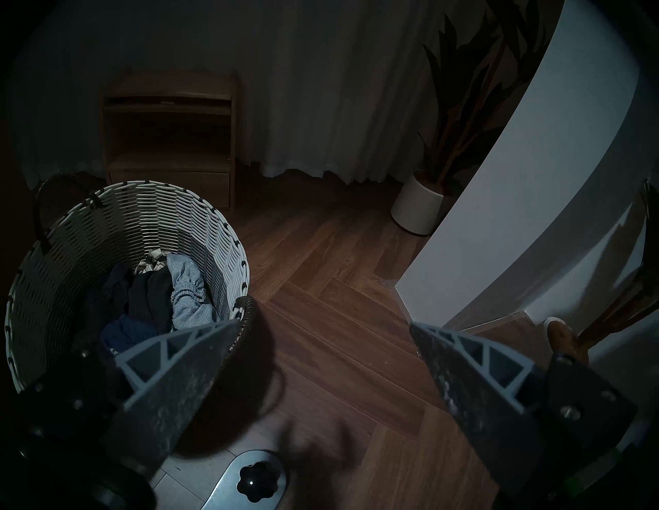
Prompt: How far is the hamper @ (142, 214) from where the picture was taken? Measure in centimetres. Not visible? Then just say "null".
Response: about 43.5 cm

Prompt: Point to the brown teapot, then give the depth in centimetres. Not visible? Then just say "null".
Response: null

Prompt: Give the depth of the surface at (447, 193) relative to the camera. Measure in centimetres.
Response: about 98.0 cm

